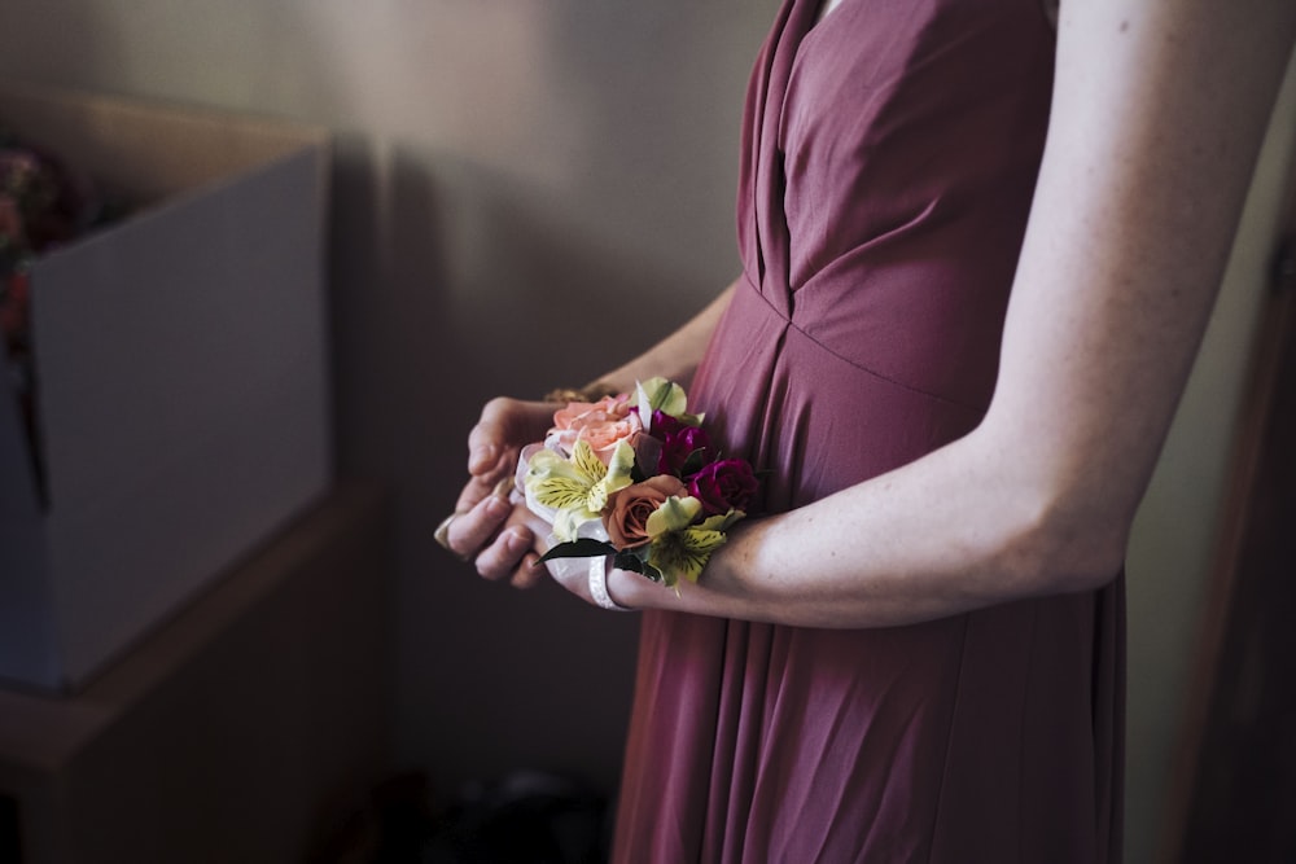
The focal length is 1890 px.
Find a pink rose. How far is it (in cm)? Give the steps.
Location: (596, 425)
Endpoints: (550, 430), (639, 420)
Size in pixels = √((639 - 550)² + (430 - 420)²) = 90 px
Real size ≈ 4.7 cm
Distance from the camera = focal length · real size / size in pixels = 1890 · 4.7 / 90 = 98.7 cm
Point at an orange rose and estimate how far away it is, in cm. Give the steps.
Location: (638, 509)
Endpoints: (608, 539), (677, 477)
Size in pixels = √((677 - 608)² + (539 - 477)²) = 93 px
Real size ≈ 4.5 cm
Distance from the camera = focal length · real size / size in pixels = 1890 · 4.5 / 93 = 91.5 cm
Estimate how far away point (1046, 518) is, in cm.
81.2
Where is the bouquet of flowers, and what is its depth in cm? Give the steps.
Location: (636, 485)
Endpoints: (522, 454), (743, 513)
Size in pixels = √((743 - 522)² + (513 - 454)²) = 229 px
Real size ≈ 11.2 cm
Distance from the camera = focal length · real size / size in pixels = 1890 · 11.2 / 229 = 92.4 cm
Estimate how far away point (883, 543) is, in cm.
86.2
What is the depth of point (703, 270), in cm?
138.7
